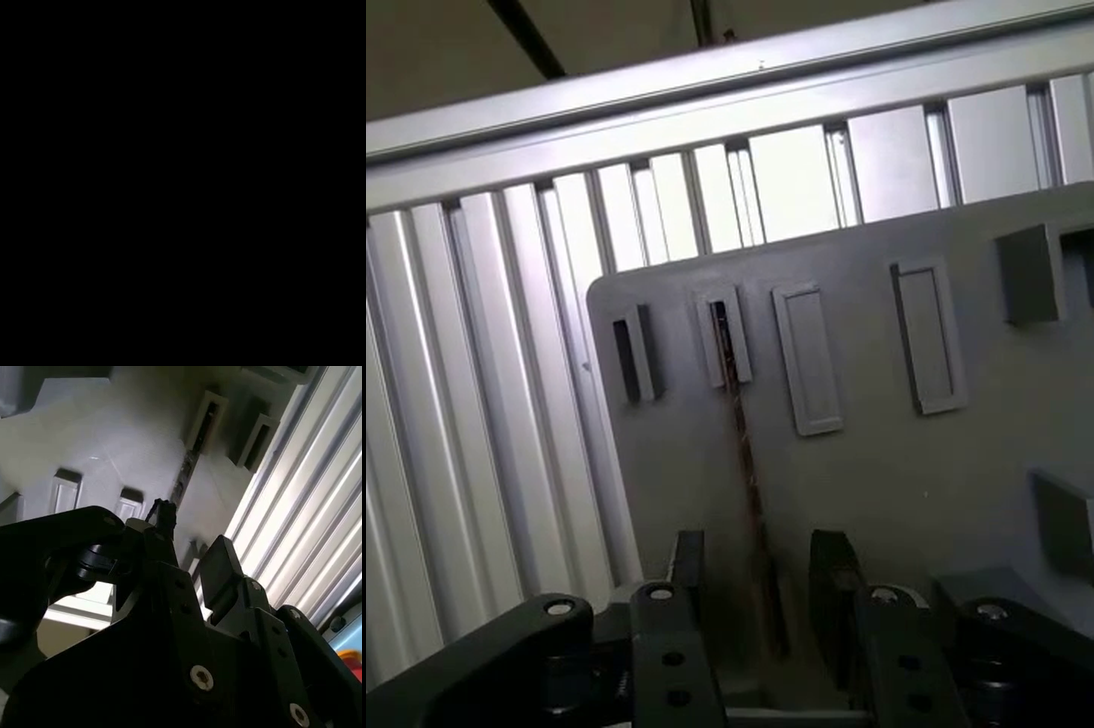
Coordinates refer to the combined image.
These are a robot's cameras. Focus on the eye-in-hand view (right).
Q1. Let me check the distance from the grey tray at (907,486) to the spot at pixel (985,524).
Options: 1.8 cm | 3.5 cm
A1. 3.5 cm

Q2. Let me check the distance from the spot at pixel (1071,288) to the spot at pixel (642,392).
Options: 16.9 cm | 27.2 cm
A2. 16.9 cm

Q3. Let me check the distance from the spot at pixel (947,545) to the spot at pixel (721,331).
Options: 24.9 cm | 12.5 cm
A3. 12.5 cm

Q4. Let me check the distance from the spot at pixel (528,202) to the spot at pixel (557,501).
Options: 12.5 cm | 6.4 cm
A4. 12.5 cm

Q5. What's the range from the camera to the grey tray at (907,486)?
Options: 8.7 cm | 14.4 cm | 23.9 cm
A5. 23.9 cm

